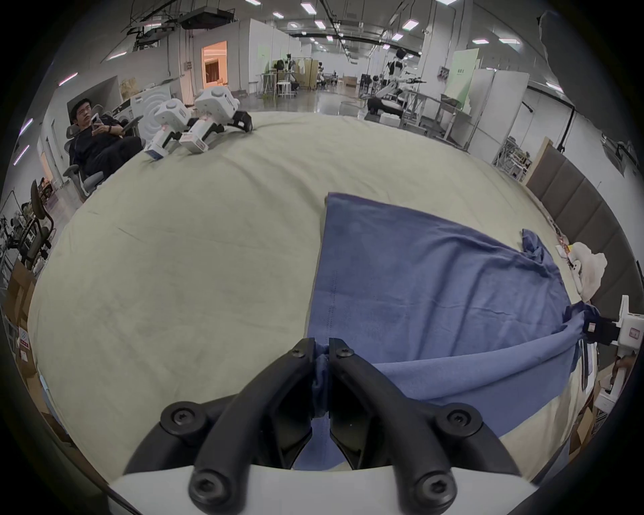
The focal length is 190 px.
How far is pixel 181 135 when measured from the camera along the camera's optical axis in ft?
1.445

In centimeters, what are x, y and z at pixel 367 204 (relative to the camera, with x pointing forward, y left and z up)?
(26.3, -6.5, 7.8)

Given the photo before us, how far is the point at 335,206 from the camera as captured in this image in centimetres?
25.2

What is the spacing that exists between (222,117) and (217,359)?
58.5 centimetres

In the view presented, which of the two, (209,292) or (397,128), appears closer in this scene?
(209,292)

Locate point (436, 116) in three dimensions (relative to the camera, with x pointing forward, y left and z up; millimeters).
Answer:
(2951, -2537, 3141)

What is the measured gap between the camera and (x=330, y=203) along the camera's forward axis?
0.837 feet

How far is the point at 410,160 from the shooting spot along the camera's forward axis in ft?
1.384

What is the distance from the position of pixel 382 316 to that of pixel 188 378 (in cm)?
18.4

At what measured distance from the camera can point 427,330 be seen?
0.527ft

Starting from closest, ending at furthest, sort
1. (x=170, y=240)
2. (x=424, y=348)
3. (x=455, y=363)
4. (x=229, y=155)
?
1. (x=455, y=363)
2. (x=424, y=348)
3. (x=170, y=240)
4. (x=229, y=155)

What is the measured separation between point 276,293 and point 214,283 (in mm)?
66

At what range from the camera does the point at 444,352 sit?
14.9 centimetres

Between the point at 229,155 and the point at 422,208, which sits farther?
the point at 229,155

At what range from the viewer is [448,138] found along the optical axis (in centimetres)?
269.7

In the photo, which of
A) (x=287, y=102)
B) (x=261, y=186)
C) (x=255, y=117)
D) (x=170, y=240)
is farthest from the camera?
(x=287, y=102)

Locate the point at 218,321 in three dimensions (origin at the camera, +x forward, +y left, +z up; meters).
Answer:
(0.148, 0.093, -0.057)

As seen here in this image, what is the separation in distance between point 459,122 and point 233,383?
4.439 metres

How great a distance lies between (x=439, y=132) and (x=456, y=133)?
0.488 metres

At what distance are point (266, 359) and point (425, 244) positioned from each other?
224 mm

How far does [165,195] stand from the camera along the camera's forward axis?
255 millimetres

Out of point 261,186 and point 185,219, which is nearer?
point 185,219

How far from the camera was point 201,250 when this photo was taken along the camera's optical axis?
0.192 m
